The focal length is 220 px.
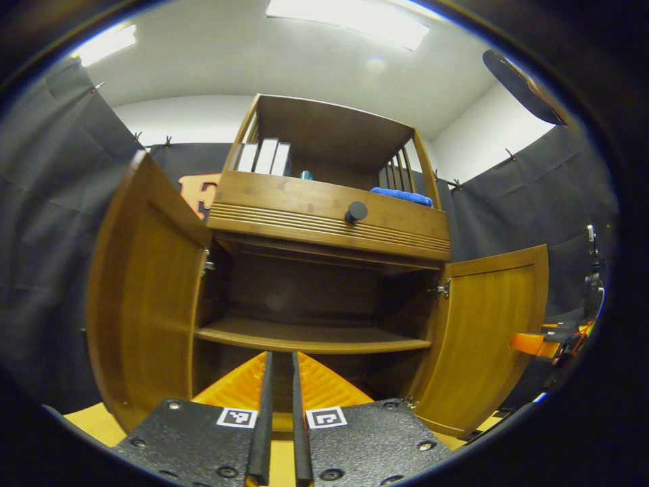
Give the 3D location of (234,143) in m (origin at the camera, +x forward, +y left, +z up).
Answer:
(0.473, 0.220, 0.302)

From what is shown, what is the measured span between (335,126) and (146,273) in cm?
79.6

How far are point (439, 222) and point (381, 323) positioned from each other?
44.9 centimetres

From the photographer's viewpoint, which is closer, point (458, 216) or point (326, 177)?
point (326, 177)

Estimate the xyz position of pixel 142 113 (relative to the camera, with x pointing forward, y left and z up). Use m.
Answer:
(1.158, 1.662, 1.506)

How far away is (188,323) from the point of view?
29.7 cm

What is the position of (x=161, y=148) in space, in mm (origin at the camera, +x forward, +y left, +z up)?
(921, 952, 683)

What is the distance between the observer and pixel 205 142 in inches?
38.79

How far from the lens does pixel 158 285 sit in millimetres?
194

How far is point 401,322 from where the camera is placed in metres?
0.609

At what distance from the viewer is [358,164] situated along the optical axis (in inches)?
36.88

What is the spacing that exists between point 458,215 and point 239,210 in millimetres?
1205

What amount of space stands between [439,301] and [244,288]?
1.935ft

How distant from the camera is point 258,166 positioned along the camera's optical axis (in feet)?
1.666

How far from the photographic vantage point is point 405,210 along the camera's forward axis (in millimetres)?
489

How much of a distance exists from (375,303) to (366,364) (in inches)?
11.32

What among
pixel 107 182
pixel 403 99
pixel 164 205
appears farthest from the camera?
pixel 403 99

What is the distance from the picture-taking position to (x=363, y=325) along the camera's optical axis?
773 mm

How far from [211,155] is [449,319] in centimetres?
126.8

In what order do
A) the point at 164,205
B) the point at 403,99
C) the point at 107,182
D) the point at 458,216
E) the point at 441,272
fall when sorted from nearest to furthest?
the point at 164,205 < the point at 441,272 < the point at 107,182 < the point at 458,216 < the point at 403,99

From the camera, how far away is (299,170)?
90.0 centimetres

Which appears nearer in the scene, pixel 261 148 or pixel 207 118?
pixel 261 148

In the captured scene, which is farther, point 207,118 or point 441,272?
point 207,118
